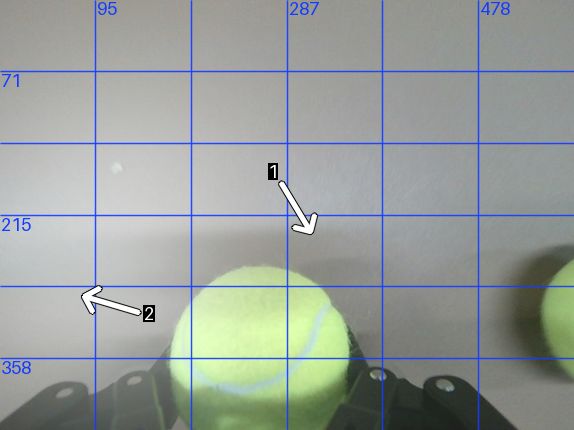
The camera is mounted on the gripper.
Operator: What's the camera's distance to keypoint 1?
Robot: 17.4 centimeters
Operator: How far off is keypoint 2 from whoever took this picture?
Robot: 17.3 centimeters
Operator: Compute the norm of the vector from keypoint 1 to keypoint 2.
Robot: 11.8 centimeters
